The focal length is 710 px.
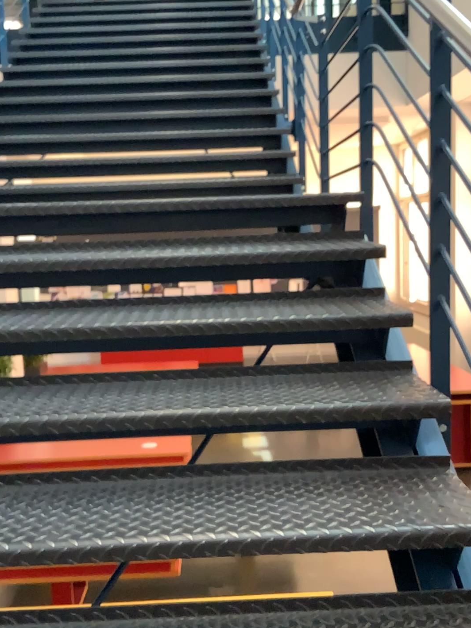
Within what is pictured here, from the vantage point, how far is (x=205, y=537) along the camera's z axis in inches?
54.8

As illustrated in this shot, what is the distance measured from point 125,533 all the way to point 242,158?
126 inches

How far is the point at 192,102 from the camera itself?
4.90 metres

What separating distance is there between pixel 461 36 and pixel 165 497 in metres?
1.09

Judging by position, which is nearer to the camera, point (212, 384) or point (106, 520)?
point (106, 520)

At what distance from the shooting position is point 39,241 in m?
2.42

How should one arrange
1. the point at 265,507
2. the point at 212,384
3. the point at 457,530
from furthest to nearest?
the point at 212,384
the point at 265,507
the point at 457,530

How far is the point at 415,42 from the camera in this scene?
6.86 ft

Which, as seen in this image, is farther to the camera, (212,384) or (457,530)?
(212,384)

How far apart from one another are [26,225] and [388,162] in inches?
49.6

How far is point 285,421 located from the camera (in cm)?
169

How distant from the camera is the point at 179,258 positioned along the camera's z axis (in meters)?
2.39

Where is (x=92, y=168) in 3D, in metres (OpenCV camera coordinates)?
(-0.85, -0.86, 4.21)

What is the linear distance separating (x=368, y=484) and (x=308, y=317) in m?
0.62

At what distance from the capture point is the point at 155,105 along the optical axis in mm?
4894

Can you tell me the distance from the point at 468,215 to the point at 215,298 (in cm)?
83

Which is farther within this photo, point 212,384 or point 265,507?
point 212,384

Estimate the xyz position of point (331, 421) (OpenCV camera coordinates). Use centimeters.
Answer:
(23, 26, 171)

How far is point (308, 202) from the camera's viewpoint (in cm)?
268

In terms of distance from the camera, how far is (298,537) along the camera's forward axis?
138 cm

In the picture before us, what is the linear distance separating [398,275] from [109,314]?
0.94 metres

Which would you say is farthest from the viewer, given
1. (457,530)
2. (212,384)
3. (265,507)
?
(212,384)

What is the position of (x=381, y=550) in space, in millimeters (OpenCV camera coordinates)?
(286, 464, 1406)
